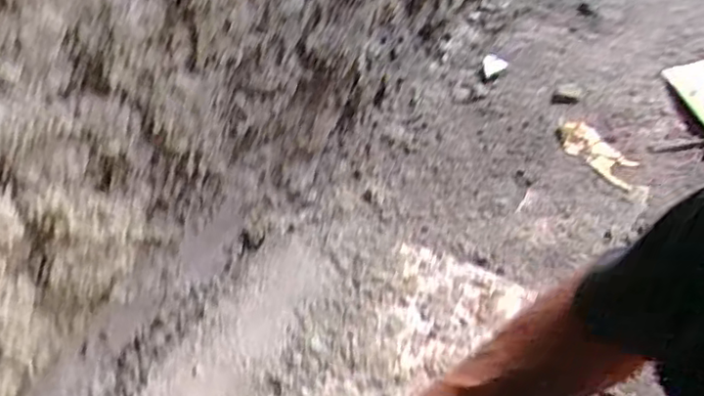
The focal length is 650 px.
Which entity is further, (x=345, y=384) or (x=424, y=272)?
(x=424, y=272)

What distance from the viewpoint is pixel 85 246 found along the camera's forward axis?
0.651 m

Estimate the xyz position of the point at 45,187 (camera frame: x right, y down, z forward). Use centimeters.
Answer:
(-27.6, -1.0, 58.3)

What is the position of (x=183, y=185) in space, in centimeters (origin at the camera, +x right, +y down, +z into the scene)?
(-20.7, -1.6, 79.8)

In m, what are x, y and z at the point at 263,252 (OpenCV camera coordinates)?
(-0.138, 0.085, 1.014)

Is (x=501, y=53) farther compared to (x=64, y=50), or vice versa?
(x=501, y=53)

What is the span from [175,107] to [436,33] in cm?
74.3

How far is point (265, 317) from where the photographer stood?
926 mm

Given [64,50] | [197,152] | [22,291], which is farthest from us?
[197,152]

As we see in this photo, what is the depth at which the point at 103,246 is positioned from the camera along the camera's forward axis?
0.670 m

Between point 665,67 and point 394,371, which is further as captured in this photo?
point 665,67

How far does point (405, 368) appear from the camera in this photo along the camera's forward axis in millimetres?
858

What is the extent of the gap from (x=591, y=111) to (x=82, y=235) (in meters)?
0.930

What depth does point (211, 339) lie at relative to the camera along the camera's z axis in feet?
2.951

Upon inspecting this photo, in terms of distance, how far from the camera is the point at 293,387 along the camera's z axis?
84.3cm

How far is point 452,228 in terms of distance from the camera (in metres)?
1.039

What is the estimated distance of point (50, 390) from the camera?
2.441 feet

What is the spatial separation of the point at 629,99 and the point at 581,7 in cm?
30.1

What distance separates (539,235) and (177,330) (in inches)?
22.19

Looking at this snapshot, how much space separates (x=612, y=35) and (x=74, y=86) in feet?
3.780

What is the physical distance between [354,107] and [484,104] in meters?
0.272

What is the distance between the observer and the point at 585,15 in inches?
55.63

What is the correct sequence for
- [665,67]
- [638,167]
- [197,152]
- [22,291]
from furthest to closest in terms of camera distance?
[665,67] → [638,167] → [197,152] → [22,291]
